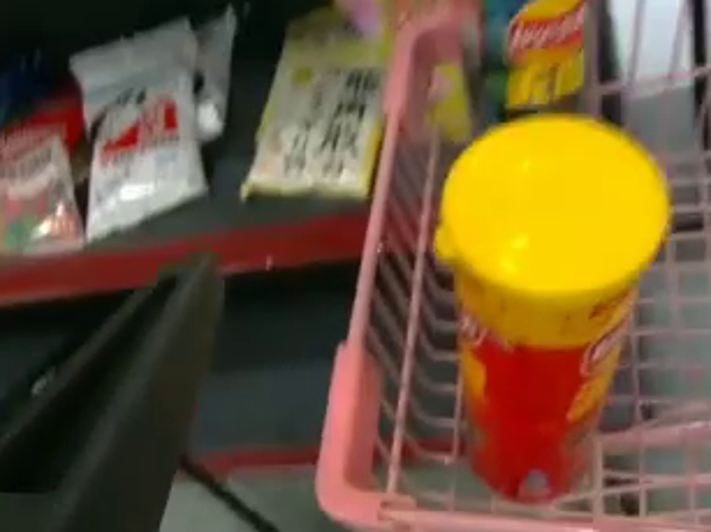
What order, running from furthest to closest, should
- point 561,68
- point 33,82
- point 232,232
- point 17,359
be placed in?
point 17,359 > point 33,82 > point 232,232 > point 561,68

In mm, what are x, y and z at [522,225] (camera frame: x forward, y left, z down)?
(216, -48, -11)

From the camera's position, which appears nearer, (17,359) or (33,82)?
(33,82)

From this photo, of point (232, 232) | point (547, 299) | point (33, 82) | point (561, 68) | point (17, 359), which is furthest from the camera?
point (17, 359)

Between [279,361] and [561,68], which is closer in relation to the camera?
[561,68]

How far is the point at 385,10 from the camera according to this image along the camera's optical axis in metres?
0.622

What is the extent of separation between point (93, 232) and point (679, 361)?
0.721 m

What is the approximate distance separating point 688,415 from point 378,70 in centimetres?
56.3

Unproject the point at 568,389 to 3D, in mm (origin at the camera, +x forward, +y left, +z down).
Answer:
(256, -74, 43)

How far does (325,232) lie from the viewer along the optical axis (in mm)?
705

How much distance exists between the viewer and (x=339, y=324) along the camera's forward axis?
1095mm

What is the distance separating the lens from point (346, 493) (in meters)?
0.289

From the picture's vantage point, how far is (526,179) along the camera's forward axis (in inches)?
8.85

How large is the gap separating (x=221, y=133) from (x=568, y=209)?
62.7 centimetres

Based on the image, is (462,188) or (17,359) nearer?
(462,188)

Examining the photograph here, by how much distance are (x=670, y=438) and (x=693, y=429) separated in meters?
0.031

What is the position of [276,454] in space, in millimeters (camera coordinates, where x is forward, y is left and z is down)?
(1053, 106, 261)

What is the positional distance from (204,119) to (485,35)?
0.487 meters

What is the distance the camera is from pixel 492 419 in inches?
11.57

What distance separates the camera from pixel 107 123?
0.821m

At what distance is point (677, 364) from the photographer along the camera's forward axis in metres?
0.955

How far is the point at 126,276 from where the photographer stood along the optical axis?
0.807 m

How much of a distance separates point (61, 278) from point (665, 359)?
0.732 m
